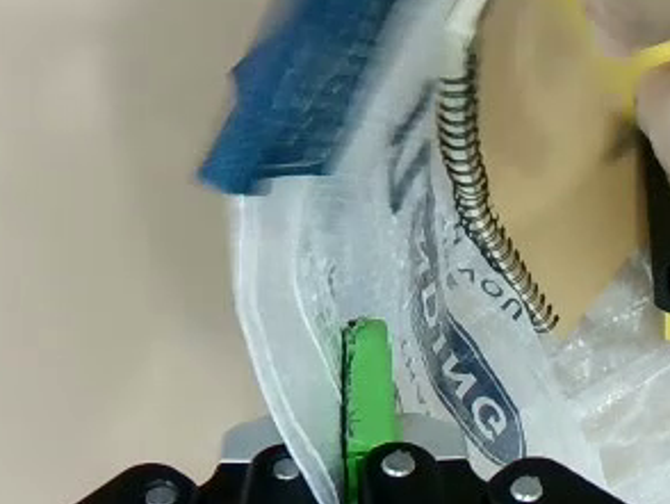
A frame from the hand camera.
Point x=115, y=432 is at a depth of 0.377 metres.
From where the picture was taken, point x=51, y=26 is about 0.335 metres away.
Seen from the camera, point x=119, y=62 lies at a depth of 0.343 metres.
The segment joining point x=119, y=62 and point x=128, y=418 has a length of 0.163 metres.
